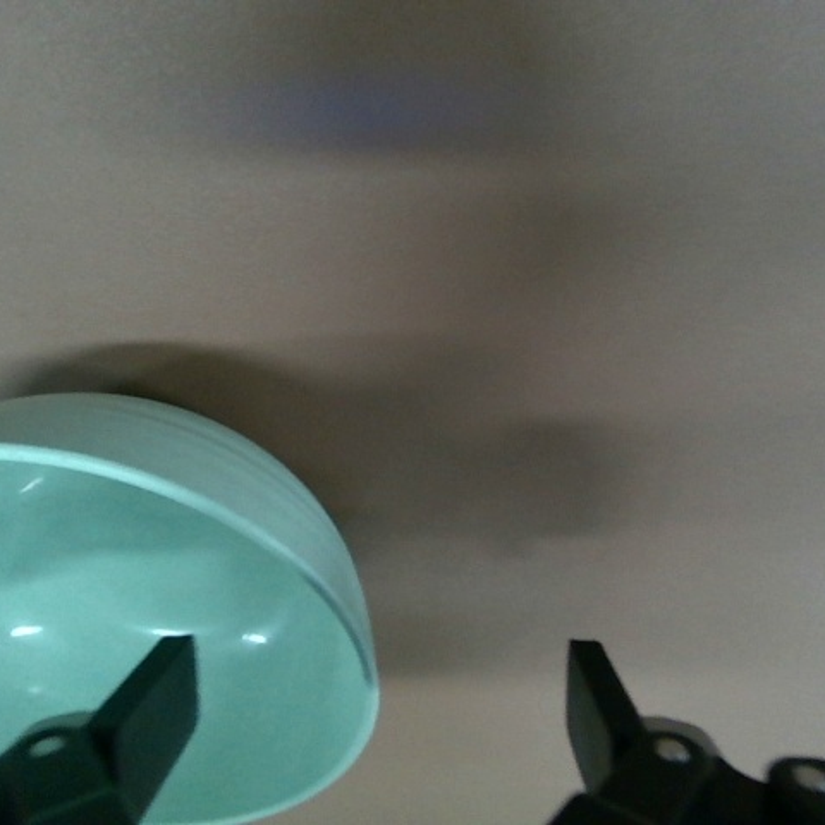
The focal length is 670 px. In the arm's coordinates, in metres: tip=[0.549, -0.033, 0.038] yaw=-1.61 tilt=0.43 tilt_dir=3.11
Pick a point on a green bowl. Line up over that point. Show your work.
Green bowl: at (85, 583)
Spot straight below the gripper: (394, 539)
Offset right in the image ≈ -0.093 m
Offset up in the image ≈ -0.009 m
Image right, in the arm's axes = (cos(yaw), sin(yaw)) = (cos(-1.61), sin(-1.61)) = (-0.039, -0.999)
Image up, in the arm's axes = (-sin(yaw), cos(yaw)) = (0.999, -0.039)
Move = offset right × image right + offset up × image up = -0.093 × (-0.039, -0.999) + (-0.009) × (0.999, -0.039) = (-0.005, 0.093) m
Goal = tip + move = (0.549, -0.033) + (-0.005, 0.093) = (0.544, 0.060) m
Length of the move = √((-0.005)² + 0.093²) = 0.093 m
Lined up before the move (within 0.02 m)? 0.093 ≥ 0.02, so no
